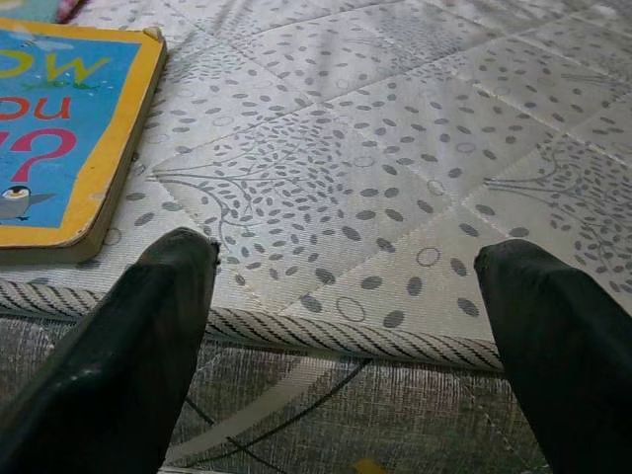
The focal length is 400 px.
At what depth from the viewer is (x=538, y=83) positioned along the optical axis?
10.55 inches

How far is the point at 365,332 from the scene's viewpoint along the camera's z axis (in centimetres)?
13.2

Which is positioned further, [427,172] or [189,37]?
[189,37]

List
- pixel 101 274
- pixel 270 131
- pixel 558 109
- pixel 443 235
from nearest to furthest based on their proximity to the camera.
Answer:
pixel 101 274 < pixel 443 235 < pixel 270 131 < pixel 558 109

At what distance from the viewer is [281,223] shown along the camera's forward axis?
0.164 meters

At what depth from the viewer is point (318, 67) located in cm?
25.8

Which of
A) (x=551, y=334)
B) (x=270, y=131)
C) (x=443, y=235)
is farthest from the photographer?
(x=270, y=131)

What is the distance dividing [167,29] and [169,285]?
0.895ft

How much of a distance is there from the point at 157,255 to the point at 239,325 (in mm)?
55

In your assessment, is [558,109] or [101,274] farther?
[558,109]

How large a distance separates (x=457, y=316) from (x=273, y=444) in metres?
0.076

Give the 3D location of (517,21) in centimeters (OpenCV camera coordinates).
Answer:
(17.4, -18.4, 34.6)

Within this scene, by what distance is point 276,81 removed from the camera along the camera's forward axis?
0.243 meters

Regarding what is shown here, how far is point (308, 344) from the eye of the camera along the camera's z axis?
0.129 meters

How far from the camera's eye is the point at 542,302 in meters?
0.073

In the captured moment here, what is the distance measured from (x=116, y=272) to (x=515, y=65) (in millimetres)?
288

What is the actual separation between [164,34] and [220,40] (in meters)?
0.040

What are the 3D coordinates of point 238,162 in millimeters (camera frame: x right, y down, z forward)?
(-36, -34, 189)

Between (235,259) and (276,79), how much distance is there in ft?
0.462

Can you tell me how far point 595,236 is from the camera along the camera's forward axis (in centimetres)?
17.3

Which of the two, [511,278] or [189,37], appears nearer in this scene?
[511,278]

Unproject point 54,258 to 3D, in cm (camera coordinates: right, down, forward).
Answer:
(-9.1, 0.8, 14.2)

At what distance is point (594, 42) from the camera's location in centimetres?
32.4
